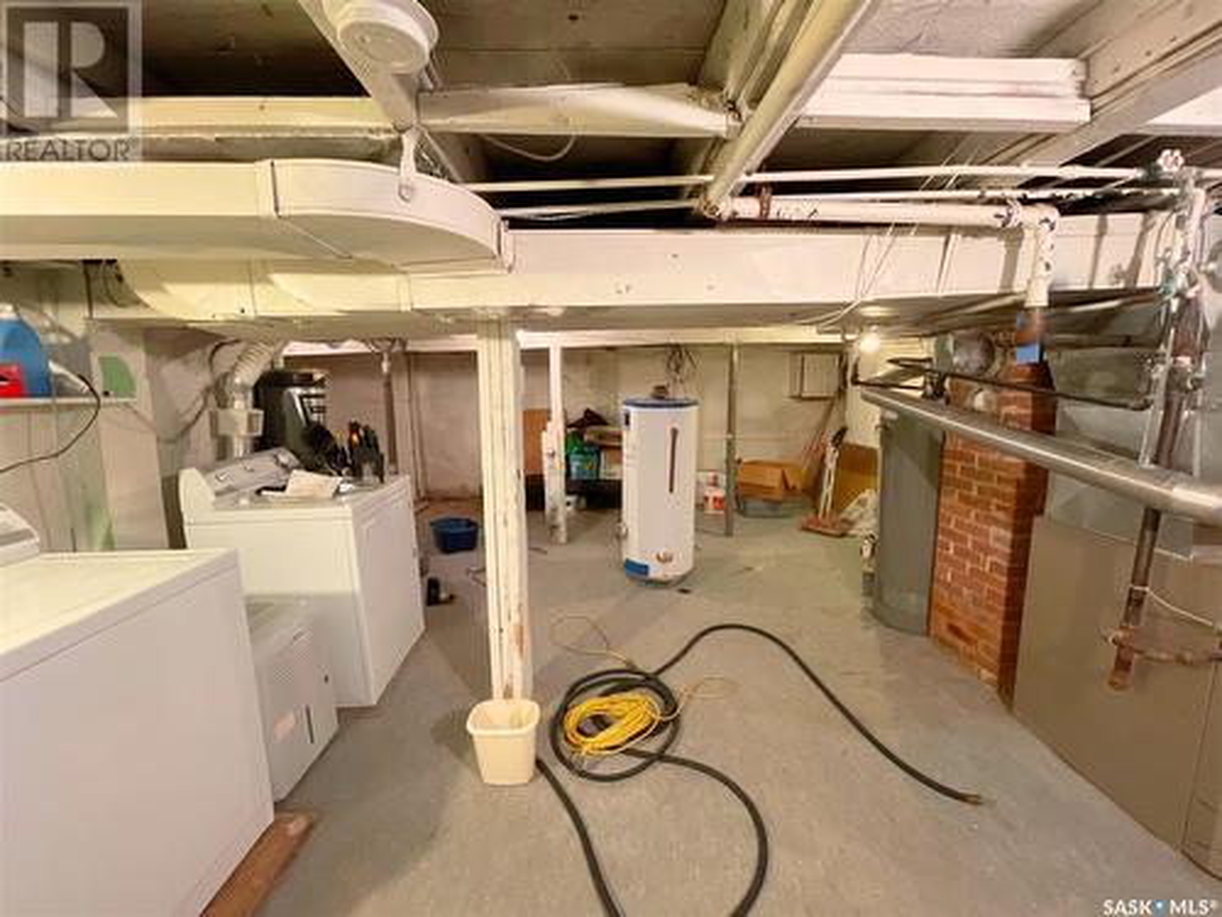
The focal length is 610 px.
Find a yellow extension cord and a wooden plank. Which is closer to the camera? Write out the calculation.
Yellow extension cord: at (617, 707), depth: about 284.1 cm
Wooden plank: at (507, 507), depth: about 254.5 cm
Depths: 254.5 < 284.1
Closer to the camera: wooden plank
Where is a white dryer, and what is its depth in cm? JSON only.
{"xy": [318, 561], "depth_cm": 277.0}
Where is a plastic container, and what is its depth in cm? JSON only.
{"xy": [504, 739], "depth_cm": 237.8}
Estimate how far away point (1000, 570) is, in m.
2.994
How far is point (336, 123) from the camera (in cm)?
159.6
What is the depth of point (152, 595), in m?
1.759
